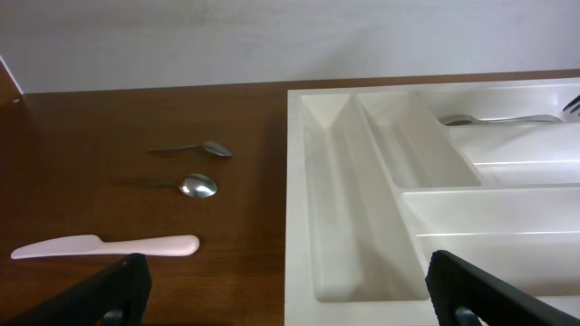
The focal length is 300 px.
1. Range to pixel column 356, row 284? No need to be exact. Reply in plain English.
Roughly 238 mm from the viewpoint.
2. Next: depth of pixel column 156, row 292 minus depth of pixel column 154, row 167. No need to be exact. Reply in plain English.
Something like -136 mm.
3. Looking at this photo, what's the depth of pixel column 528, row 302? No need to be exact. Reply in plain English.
Estimated at 61 mm.
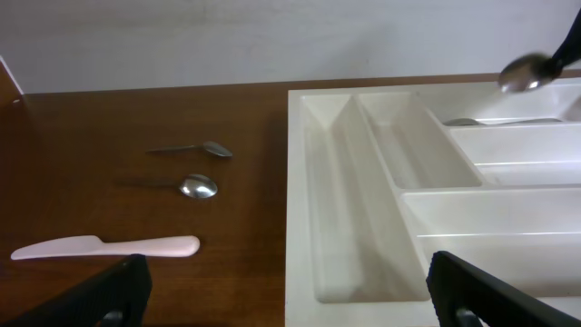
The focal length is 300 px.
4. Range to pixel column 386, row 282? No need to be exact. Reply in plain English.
Roughly 238 mm from the viewpoint.
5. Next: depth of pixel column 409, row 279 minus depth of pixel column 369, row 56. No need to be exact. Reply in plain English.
Something like -339 mm.
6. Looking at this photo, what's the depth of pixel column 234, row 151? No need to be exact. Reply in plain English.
Estimated at 399 mm.
